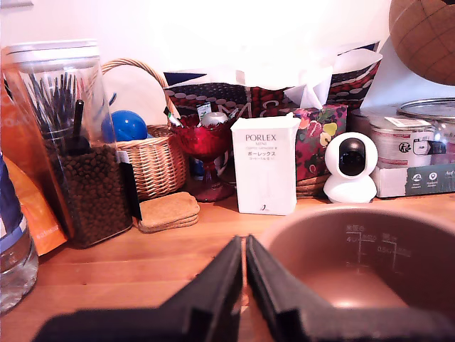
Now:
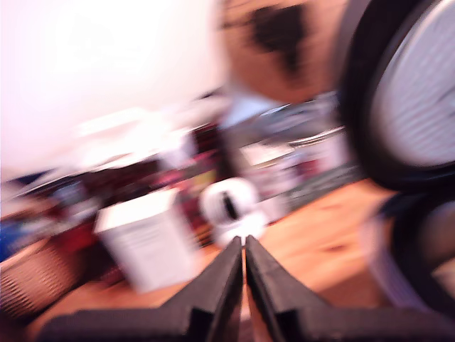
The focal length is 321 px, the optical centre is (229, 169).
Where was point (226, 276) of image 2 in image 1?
on the gripper
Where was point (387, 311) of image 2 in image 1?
on the gripper
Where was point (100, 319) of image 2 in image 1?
on the gripper
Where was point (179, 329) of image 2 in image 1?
on the gripper
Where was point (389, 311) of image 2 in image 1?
on the gripper
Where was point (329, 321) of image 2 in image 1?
on the gripper
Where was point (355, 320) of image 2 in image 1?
on the gripper
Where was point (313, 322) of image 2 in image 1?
on the gripper
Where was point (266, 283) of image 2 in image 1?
on the gripper
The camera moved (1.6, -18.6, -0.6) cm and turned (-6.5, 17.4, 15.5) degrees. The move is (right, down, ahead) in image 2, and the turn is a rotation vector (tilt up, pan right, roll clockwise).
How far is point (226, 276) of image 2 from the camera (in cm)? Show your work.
In image 1: it moves with the camera, so can't triangulate
Estimated depth ≈ 9.6 cm
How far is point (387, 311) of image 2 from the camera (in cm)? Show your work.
In image 1: it moves with the camera, so can't triangulate
Estimated depth ≈ 5.6 cm
